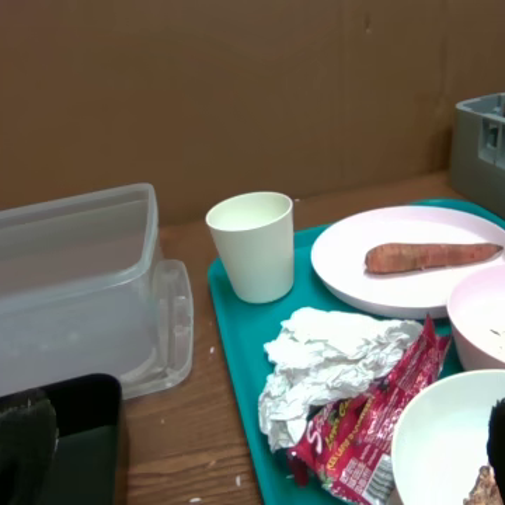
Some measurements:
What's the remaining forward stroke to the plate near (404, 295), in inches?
approx. 10.5 in

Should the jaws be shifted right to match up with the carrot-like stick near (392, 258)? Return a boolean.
true

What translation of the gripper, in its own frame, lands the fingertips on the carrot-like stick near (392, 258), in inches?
4.2 in to the right, then 4.4 in down, then 11.6 in forward

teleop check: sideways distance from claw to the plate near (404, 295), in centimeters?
11.3 cm to the right

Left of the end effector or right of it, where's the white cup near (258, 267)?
left

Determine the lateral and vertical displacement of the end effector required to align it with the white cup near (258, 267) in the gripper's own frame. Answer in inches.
0.5 in to the left, then 4.3 in down

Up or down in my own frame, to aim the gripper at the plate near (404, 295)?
down

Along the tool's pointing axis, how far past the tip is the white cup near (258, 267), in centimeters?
approx. 27.2 cm

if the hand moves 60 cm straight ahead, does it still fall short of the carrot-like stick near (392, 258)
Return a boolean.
false

